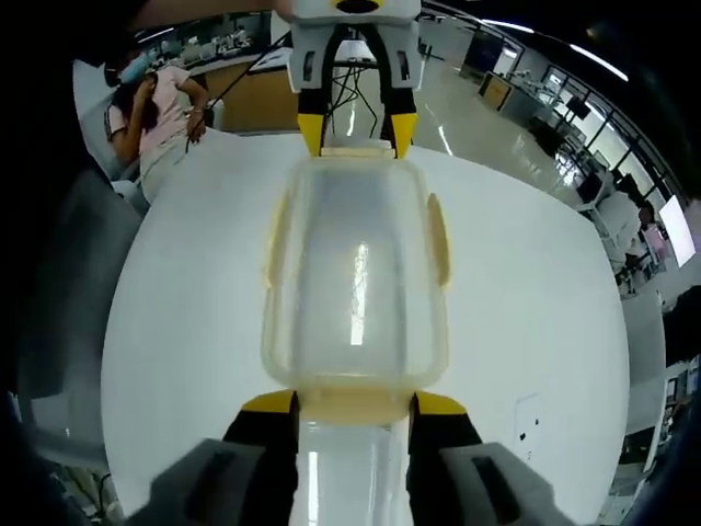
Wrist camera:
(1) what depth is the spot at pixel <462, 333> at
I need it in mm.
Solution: Roughly 238 mm.
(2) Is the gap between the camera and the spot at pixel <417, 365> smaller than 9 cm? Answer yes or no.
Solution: No.
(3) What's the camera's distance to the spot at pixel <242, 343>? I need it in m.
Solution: Roughly 0.209 m from the viewpoint.
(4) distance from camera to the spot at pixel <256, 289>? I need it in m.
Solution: It's roughly 0.234 m from the lens.
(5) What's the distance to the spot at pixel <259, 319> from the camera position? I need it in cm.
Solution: Close to 22.1 cm.
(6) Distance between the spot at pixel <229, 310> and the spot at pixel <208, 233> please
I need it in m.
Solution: My estimate is 0.115 m.
